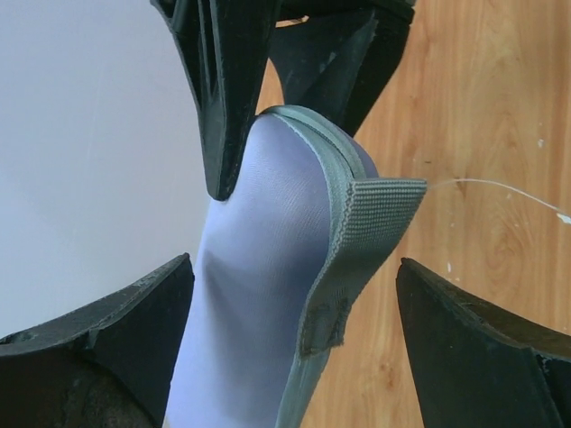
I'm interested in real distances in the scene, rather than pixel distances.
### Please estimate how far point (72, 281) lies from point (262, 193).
0.626 m

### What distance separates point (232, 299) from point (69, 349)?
0.063 m

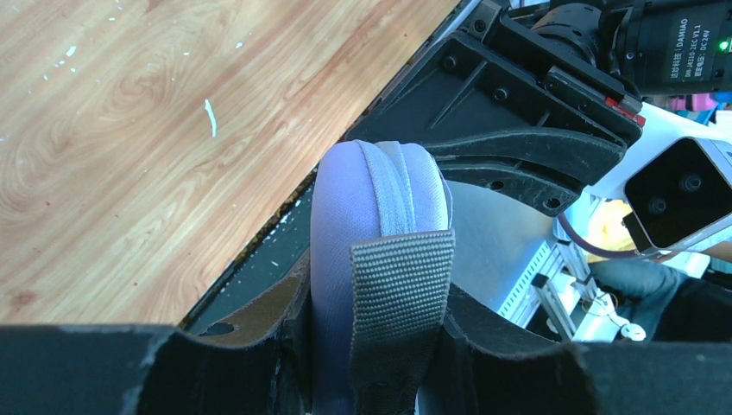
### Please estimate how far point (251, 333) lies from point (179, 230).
0.320 m

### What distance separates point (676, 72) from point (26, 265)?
0.462 m

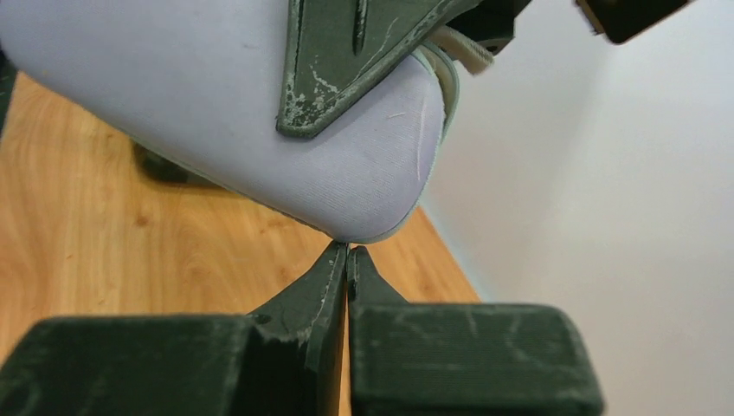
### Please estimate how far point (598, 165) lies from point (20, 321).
0.767 m

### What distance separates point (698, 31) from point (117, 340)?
0.811 m

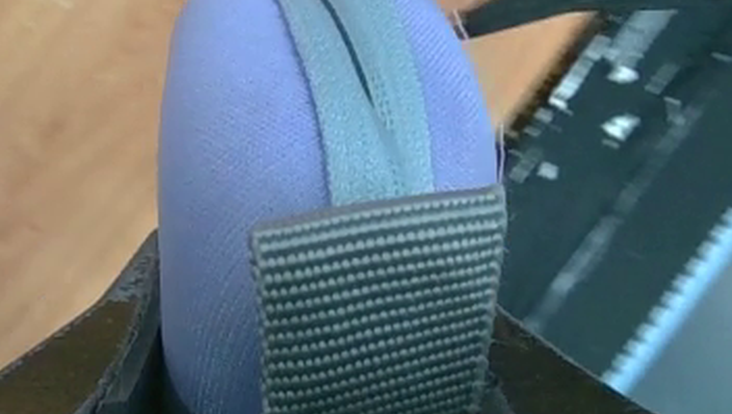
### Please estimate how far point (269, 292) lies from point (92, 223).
0.357 m

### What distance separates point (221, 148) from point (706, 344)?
0.454 m

